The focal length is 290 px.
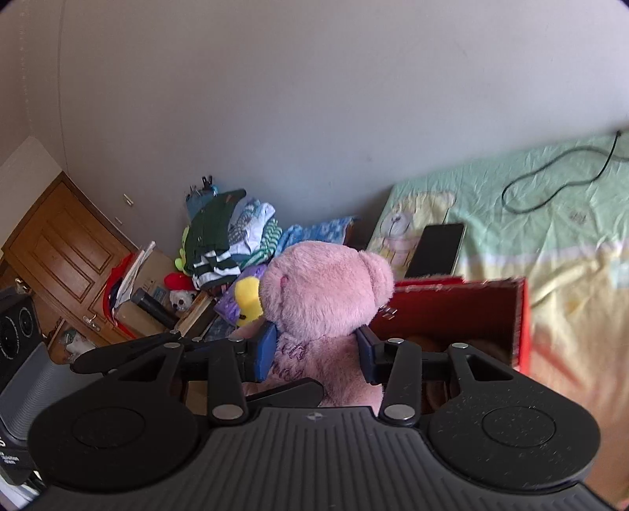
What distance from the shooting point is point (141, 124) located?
2.848ft

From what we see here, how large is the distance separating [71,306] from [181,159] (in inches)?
77.85

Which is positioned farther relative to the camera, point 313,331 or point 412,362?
point 313,331

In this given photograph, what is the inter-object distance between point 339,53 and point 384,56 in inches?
3.35

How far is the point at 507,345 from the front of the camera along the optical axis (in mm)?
219

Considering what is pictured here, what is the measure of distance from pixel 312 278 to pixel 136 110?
1.077 m

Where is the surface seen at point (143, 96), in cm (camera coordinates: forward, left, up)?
(74.1, 57.0, 52.4)

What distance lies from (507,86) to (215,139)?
0.756m

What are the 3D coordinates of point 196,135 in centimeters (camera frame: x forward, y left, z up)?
(80.4, 37.2, 37.2)

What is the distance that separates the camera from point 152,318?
1061 millimetres

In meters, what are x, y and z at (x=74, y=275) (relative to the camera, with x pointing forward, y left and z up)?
(1.857, 2.048, -0.172)

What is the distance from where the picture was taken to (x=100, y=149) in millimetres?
1158

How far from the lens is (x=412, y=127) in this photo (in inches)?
20.38

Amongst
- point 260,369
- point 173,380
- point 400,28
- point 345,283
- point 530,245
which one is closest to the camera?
point 173,380

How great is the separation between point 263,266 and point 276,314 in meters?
0.561

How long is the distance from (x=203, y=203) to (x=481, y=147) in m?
0.874

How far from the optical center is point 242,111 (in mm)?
665

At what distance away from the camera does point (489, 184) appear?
1.441 ft

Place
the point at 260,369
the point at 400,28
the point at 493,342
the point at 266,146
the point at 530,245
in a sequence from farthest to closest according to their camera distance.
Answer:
the point at 266,146
the point at 400,28
the point at 530,245
the point at 493,342
the point at 260,369

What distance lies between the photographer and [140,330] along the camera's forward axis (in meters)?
1.044

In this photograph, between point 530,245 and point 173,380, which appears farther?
point 530,245

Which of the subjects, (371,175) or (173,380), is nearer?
(173,380)

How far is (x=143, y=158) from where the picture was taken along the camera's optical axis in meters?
1.043
